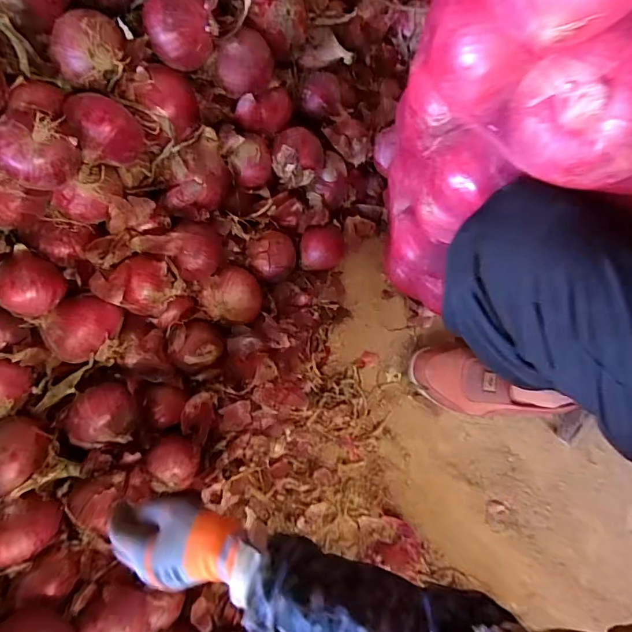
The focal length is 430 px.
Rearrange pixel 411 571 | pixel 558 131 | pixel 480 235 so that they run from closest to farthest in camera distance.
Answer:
pixel 558 131 < pixel 480 235 < pixel 411 571

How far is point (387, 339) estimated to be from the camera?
679 millimetres

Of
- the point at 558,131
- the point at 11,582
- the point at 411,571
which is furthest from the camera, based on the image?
the point at 411,571

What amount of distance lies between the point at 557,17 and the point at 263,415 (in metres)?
0.57

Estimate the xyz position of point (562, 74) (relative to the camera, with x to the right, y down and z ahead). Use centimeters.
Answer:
(13.6, -13.3, 23.7)

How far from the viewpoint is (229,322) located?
2.087 ft

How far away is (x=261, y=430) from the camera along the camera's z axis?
2.103ft

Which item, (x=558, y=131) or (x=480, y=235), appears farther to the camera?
(x=480, y=235)

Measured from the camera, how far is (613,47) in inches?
8.82

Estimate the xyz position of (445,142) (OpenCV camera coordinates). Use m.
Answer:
(0.107, -0.143, 0.353)

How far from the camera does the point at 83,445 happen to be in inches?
20.97

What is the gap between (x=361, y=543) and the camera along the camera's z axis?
0.62 meters

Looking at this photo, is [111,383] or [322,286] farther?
[322,286]

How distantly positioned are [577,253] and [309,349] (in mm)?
442

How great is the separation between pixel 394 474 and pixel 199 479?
0.922ft

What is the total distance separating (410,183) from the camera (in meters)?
0.50

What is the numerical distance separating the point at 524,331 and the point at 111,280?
0.47 m

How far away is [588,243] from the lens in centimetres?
26.3

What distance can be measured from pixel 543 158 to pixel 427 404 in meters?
0.46

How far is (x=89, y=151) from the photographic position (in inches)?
18.92

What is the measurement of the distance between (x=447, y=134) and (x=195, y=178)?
338 millimetres

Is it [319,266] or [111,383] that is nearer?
[111,383]

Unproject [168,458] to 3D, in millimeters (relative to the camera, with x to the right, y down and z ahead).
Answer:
(-198, 191, 577)
